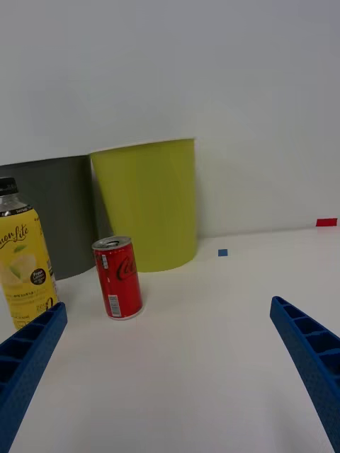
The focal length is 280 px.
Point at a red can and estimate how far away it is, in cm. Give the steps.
Pixel: (118, 277)
Opposite edges: (110, 237), (127, 317)
Size in pixels = sqrt((127 - 110)**2 + (317 - 237)**2) = 82 px
Real size ~ 11.2 cm
Distance = focal length * real size / size in pixels = 280 * 11.2 / 82 = 38.2 cm
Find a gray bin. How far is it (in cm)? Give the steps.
Pixel: (57, 212)
Opposite edges: (44, 160), (59, 279)
Size in pixels = sqrt((59 - 44)**2 + (279 - 160)**2) = 120 px
Real size ~ 22.8 cm
Distance = focal length * real size / size in pixels = 280 * 22.8 / 120 = 53.2 cm
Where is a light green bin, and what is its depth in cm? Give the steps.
Pixel: (148, 204)
Opposite edges: (141, 144), (158, 270)
Size in pixels = sqrt((158 - 141)**2 + (270 - 144)**2) = 127 px
Real size ~ 22.7 cm
Distance = focal length * real size / size in pixels = 280 * 22.7 / 127 = 50.0 cm
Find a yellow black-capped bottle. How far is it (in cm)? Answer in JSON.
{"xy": [24, 265], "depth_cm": 34.4}
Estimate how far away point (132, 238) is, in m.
0.504
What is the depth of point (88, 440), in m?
0.221
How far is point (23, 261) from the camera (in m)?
0.343
